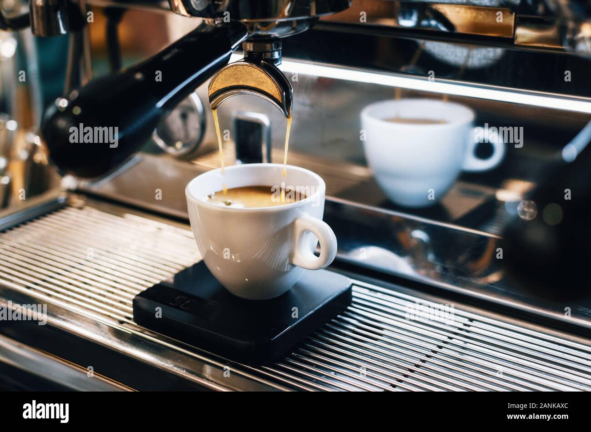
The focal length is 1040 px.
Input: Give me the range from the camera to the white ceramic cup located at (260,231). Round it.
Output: 0.61 metres
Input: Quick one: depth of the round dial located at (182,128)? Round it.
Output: 0.80 metres
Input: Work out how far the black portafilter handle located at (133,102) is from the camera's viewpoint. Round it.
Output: 0.51 metres
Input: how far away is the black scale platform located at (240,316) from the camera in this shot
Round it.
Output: 0.63 metres
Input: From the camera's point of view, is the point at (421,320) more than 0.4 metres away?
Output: yes
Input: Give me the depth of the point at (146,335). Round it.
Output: 0.63 metres
